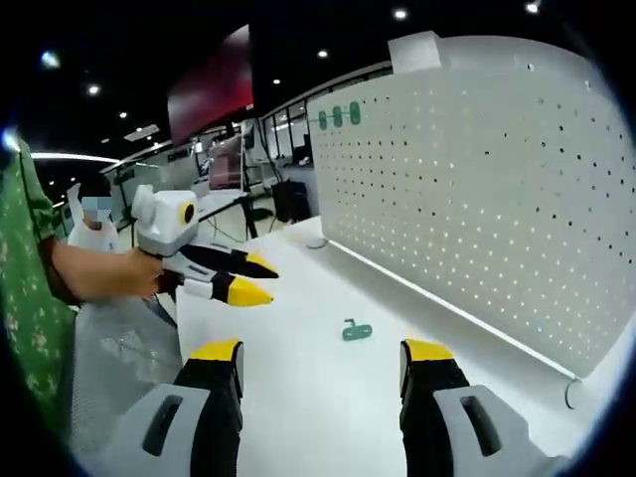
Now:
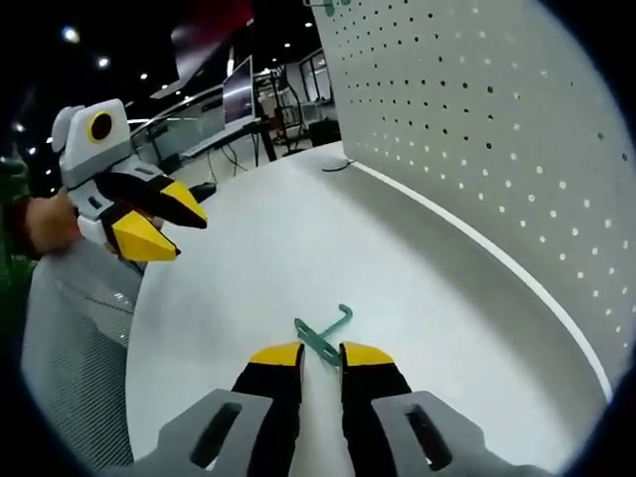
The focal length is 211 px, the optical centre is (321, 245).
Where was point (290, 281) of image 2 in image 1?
[313, 325]
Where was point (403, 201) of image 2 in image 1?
[369, 271]
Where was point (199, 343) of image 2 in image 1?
[263, 368]
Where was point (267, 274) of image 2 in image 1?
[297, 323]
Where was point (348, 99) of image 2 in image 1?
[330, 198]
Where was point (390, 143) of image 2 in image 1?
[359, 233]
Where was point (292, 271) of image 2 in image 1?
[312, 319]
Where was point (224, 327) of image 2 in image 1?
[279, 355]
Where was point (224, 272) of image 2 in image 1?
[263, 324]
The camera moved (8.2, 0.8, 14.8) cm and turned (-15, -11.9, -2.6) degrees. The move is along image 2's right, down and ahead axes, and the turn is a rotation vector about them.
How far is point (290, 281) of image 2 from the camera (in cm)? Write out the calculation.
Match in image 1: (313, 325)
Lens distortion: small
Corrected for the turn = (313, 325) rotated by (15, 11.9, 2.6) degrees = (354, 267)
Parallax in x = 354 - 290 = 64 px
Pixels from centre = 354 - 321 = 33 px
Depth = (focal length · move right - pixels from centre · move ahead) / parallax = (211 · 8.2 - 33 · 14.8) / 64 = (1730.2 - 488.4) / 64 = 1241.8 / 64 = 19.4 cm
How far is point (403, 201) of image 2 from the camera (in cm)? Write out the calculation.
Match in image 1: (369, 271)
Lens distortion: too large to triangulate
Depth ≈ 25.8 cm
